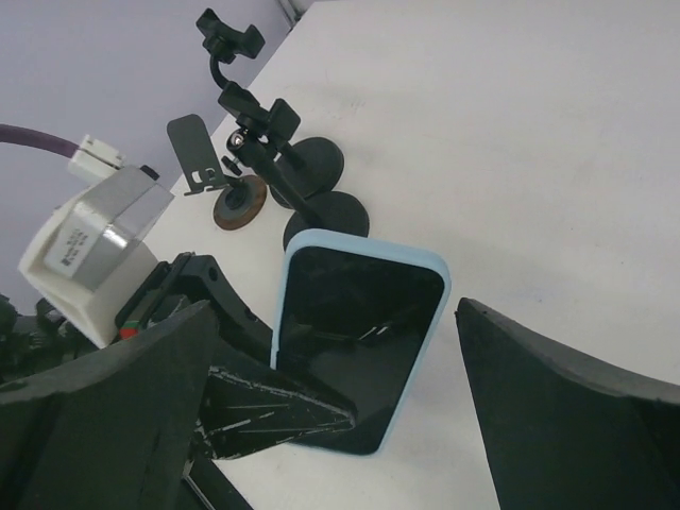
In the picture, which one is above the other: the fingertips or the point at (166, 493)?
The fingertips
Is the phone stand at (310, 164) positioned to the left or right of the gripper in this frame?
Left
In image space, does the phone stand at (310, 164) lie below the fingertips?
No
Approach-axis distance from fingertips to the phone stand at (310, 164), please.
37.1 cm
